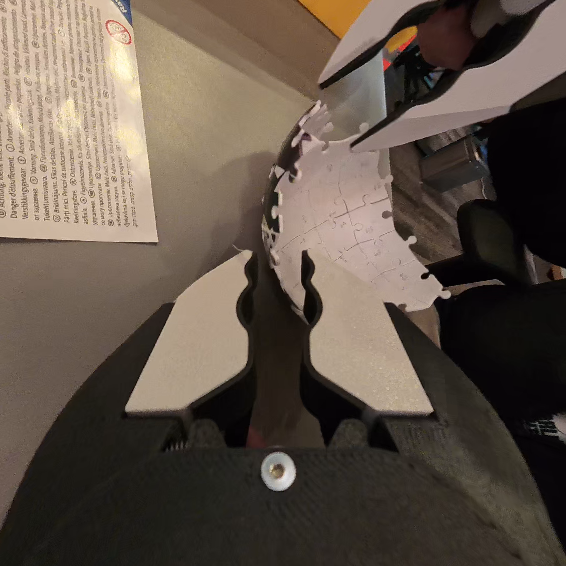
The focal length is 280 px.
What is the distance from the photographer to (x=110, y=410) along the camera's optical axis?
0.063 meters

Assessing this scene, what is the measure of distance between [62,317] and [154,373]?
64 mm

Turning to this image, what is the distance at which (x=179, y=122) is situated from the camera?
0.154m

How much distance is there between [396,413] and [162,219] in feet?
0.422

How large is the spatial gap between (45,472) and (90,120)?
0.450 ft

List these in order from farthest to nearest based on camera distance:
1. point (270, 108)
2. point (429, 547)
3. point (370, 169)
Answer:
point (270, 108), point (370, 169), point (429, 547)

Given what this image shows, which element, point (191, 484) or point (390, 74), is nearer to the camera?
point (191, 484)

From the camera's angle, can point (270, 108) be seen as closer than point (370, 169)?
No

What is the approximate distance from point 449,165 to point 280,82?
237.5 centimetres

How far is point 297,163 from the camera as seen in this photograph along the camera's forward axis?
0.429 ft

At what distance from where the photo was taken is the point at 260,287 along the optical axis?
170 millimetres

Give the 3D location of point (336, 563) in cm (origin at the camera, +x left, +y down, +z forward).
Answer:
(-0.7, 3.9, 4.1)

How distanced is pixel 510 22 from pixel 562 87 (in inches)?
1.88

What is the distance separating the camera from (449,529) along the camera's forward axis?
0.044 meters

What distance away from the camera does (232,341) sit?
79 mm

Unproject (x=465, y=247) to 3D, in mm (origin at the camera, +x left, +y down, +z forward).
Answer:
(-176, -36, 275)

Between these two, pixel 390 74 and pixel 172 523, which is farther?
pixel 390 74

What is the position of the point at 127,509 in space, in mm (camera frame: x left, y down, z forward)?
(25, 35, 45)

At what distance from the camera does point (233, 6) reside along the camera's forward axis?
198mm

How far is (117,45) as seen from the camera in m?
0.138

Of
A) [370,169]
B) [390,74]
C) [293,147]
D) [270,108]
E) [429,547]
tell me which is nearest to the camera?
[429,547]

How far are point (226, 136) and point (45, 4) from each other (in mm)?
93

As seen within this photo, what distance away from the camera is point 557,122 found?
0.237 meters
